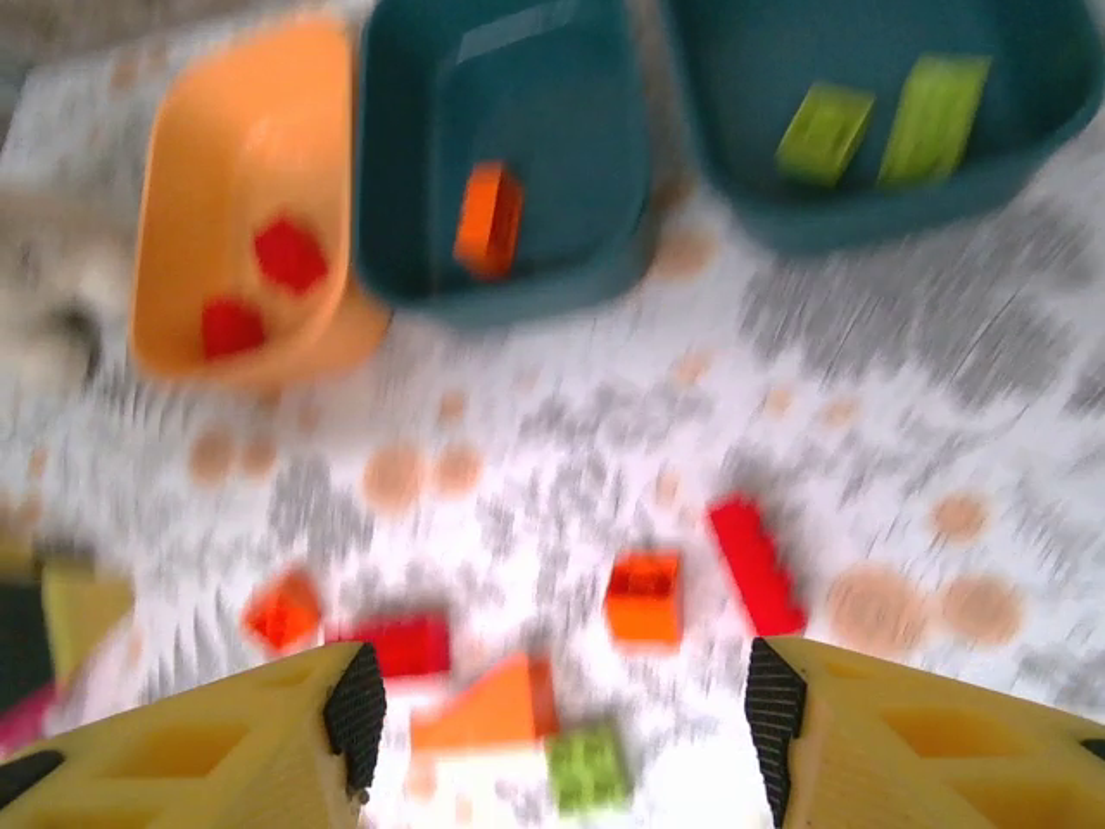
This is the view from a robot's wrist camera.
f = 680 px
Please work out how wide the orange square brick seen at (643, 605) is.

I'd say 3.3 centimeters.

For my depth test, please say which of the orange container seen at (251, 142) and the orange lego seen at (486, 246) is the farther object.

the orange container

